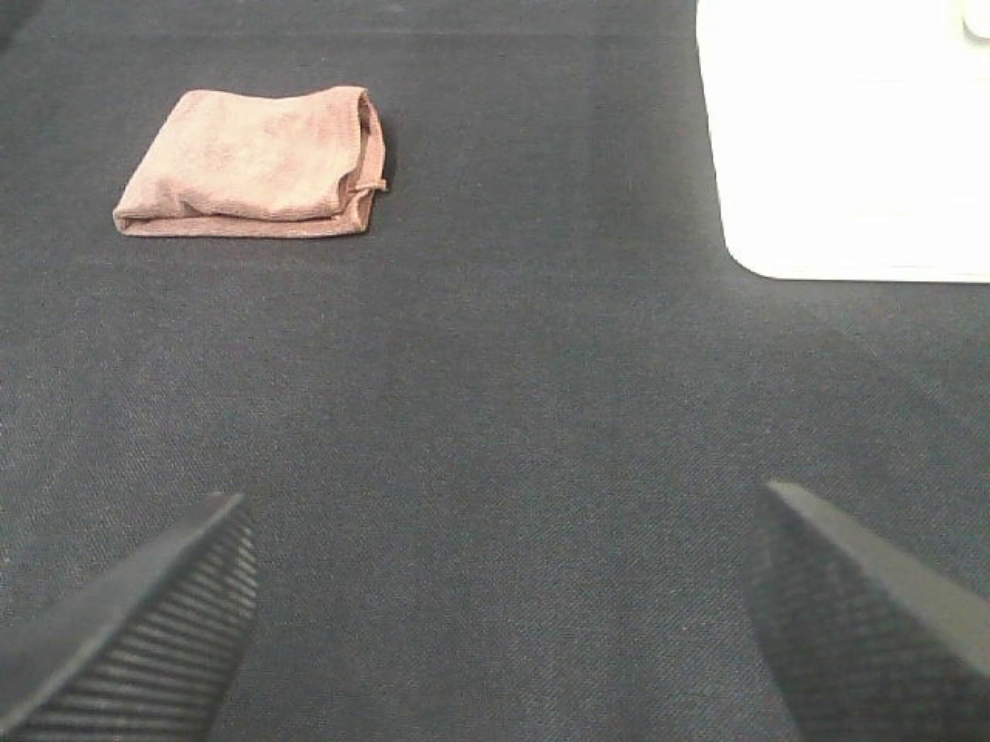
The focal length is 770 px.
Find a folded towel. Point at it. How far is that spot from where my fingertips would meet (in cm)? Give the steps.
Where the fingertips would meet: pixel (496, 545), depth ≈ 12.0 cm
Folded towel: pixel (251, 163), depth ≈ 53.1 cm
Ahead = object depth - fingertip depth = 53.1 - 12.0 = 41.1 cm
Right of the fingertips ≈ -16.7 cm
Down from the fingertips ≈ -15.5 cm
Total distance = sqrt(ahead^2 + right^2 + down^2) = sqrt(41.1^2 + (-16.7)^2 + (-15.5)^2) = 47.0 cm
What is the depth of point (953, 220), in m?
0.485
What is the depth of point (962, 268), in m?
0.465
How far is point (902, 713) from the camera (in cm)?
8.1
